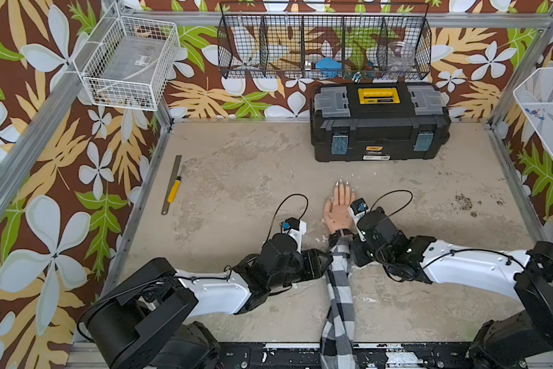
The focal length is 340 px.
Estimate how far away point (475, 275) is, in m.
0.538
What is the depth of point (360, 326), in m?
0.812
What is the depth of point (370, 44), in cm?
99.7
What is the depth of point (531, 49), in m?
1.026
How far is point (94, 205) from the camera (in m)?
0.861
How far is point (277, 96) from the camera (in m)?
1.195
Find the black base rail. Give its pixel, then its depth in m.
(450, 361), 0.762 m
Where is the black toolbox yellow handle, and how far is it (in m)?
(349, 121), 0.985 m
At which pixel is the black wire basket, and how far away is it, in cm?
(304, 40), 99.3 cm
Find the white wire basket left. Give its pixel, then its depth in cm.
(122, 62), 86.9 cm
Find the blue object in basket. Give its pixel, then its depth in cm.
(325, 65), 96.1 cm
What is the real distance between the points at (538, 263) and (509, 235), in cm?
51.2
